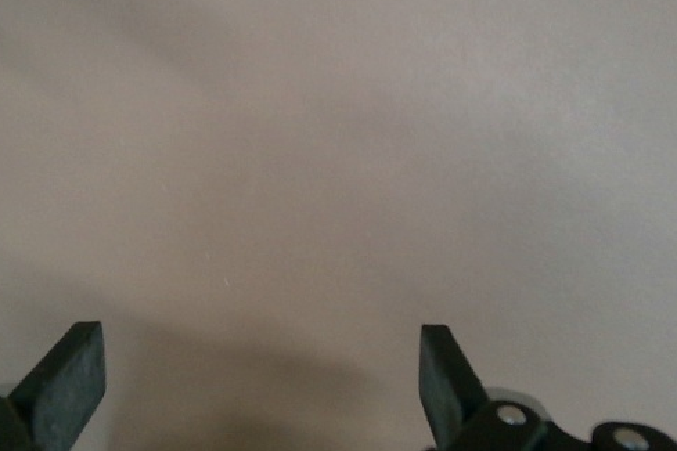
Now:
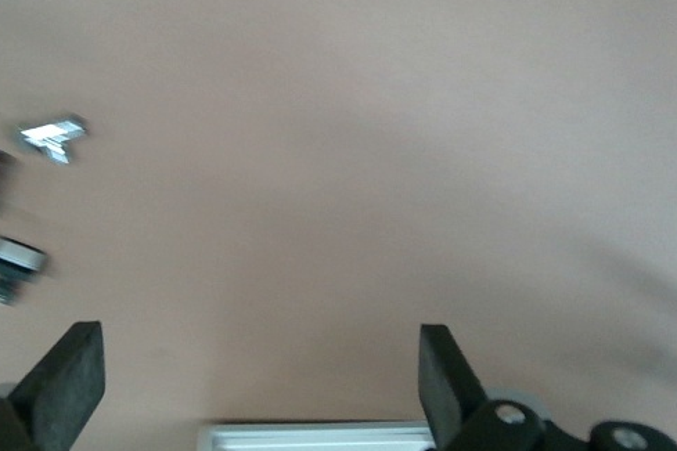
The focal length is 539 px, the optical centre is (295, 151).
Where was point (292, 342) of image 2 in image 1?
[223, 390]
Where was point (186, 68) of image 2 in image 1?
out of view
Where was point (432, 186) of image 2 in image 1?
[450, 208]
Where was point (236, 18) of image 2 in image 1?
out of view
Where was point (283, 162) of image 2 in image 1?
[227, 143]
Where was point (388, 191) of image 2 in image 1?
[382, 207]
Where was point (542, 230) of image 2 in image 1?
[605, 293]
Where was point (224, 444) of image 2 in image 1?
out of view
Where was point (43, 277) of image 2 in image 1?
out of view
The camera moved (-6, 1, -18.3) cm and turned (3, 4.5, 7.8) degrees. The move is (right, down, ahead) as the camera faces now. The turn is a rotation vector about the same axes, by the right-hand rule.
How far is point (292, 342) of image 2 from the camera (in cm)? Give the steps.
In image 1: (223, 390)
Lens distortion: small
With the camera's turn undone = (223, 390) rotated by (-3, -4.5, -7.8) degrees = (214, 438)
Shift in y = 438 - 342 = 96 px
Pixels from centre = 438 - 151 = 287 px
Depth = (focal length × move down - pixels from centre × move ahead) / shift = (539 × 1 - 287 × (-18.3)) / 96 = (539 - (-5252.1)) / 96 = 5791.1 / 96 = 60.3 cm
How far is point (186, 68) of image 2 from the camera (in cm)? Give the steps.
In image 1: out of view, so can't triangulate
Estimated depth ≈ 49.7 cm
